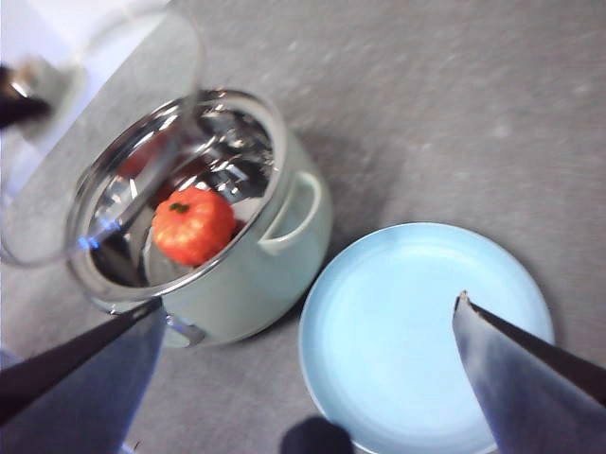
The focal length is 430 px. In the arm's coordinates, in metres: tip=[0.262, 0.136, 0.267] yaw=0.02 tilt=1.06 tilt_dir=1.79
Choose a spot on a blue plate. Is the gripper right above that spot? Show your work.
Blue plate: pixel (383, 373)
Spot straight below the gripper: (418, 453)
Offset right in the image ≈ -0.019 m
Offset up in the image ≈ 0.058 m
Image right, in the arm's axes = (cos(yaw), sin(yaw)) = (cos(0.02), sin(0.02)) = (1.000, 0.020)
Image up, in the arm's axes = (-sin(yaw), cos(yaw)) = (-0.020, 1.000)
Move = offset right · image right + offset up · image up = -0.019 · (1.000, 0.020) + 0.058 · (-0.020, 1.000) = (-0.020, 0.058) m
New position = tip + move = (0.262, 0.136) + (-0.020, 0.058) = (0.242, 0.194) m
Length of the move = √((-0.020)² + 0.058²) = 0.061 m
Lined up (within 0.02 m)? 0.061 ≥ 0.02, so no
